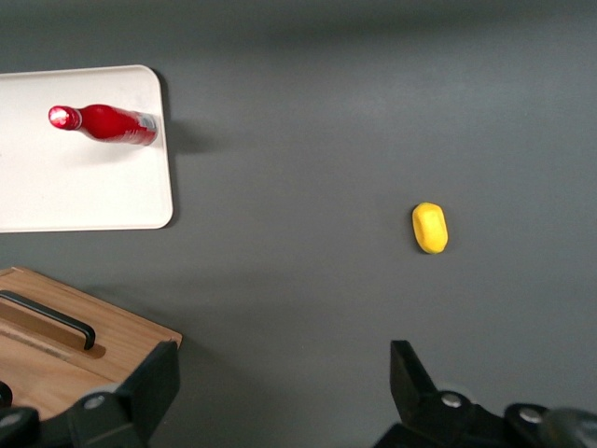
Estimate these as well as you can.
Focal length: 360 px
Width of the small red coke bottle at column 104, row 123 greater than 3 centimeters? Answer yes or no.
Yes

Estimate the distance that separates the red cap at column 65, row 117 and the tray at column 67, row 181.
About 24.9 centimeters.

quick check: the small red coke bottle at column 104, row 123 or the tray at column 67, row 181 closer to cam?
The small red coke bottle is nearer the lens.

